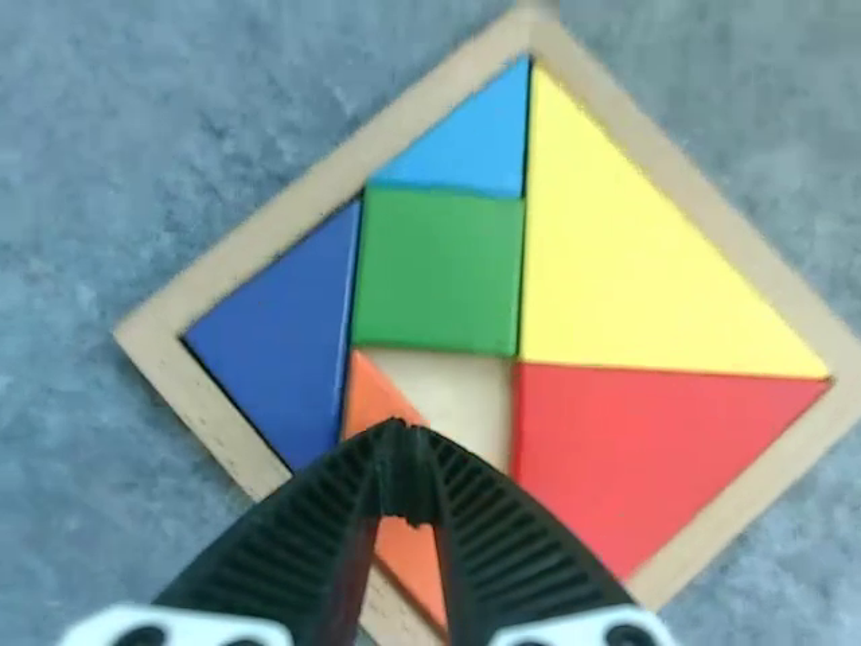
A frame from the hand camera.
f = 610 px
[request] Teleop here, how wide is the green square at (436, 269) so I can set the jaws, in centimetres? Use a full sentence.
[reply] The width across the green square at (436, 269) works out to 3.5 centimetres.
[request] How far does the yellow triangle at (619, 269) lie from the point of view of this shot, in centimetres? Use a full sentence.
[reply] The yellow triangle at (619, 269) appears at a camera distance of 13.4 centimetres.
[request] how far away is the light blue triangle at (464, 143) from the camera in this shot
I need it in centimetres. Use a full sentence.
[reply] The light blue triangle at (464, 143) sits 13.5 centimetres from the camera.
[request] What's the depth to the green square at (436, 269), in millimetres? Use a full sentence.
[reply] The distance between the lens and the green square at (436, 269) is 131 millimetres.
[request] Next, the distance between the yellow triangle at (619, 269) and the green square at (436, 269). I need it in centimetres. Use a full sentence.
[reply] A string stretched from the yellow triangle at (619, 269) to the green square at (436, 269) would measure 4.0 centimetres.
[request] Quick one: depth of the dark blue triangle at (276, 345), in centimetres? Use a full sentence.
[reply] From the viewpoint of this photo, the dark blue triangle at (276, 345) is 12.8 centimetres away.
